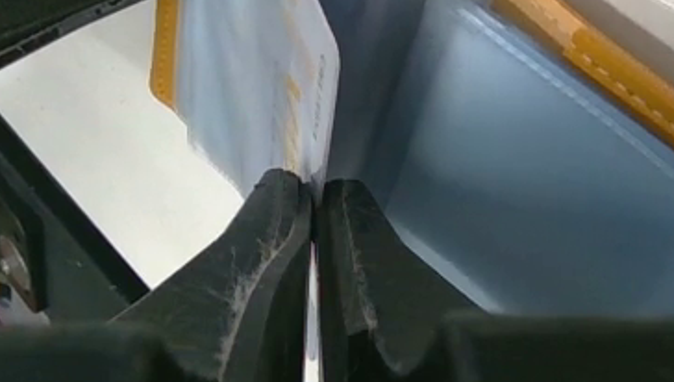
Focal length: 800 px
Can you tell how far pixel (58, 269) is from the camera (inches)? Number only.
14.8
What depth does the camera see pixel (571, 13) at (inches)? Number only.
4.5
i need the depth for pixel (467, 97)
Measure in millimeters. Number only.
125
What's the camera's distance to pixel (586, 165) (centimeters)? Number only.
11.5
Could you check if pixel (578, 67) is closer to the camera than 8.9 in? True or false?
True.
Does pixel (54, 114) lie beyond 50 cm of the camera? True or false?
False.
